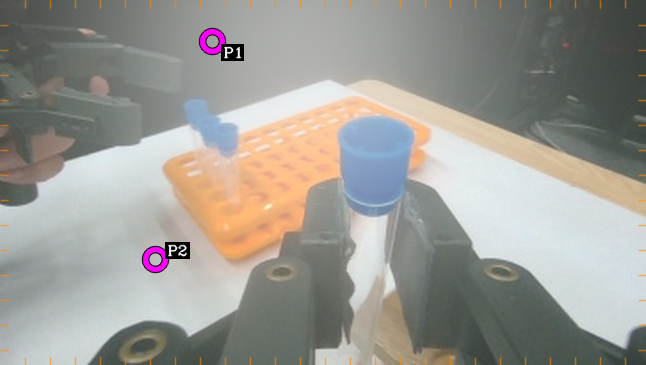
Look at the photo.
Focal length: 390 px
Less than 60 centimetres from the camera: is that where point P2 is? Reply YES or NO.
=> YES
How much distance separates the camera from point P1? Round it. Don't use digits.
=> one hundred fifteen centimetres
